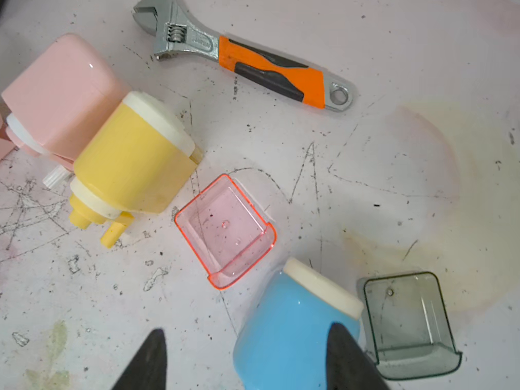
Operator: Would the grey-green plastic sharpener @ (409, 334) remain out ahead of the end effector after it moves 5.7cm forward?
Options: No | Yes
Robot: Yes
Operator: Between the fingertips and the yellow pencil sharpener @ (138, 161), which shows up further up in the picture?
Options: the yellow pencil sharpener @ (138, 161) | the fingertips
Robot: the yellow pencil sharpener @ (138, 161)
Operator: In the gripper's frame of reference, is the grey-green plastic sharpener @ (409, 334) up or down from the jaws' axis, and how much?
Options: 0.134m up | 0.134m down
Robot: 0.134m down
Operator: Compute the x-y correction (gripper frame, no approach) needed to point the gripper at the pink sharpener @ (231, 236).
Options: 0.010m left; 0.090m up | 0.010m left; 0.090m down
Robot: 0.010m left; 0.090m down
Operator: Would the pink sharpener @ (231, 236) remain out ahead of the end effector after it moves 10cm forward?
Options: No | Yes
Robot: Yes
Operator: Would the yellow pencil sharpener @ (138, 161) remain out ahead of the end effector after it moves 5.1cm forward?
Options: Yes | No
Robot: Yes
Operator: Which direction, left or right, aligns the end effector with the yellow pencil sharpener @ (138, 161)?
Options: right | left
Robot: left
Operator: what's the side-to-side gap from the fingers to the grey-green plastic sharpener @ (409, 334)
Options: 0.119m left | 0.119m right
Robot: 0.119m right
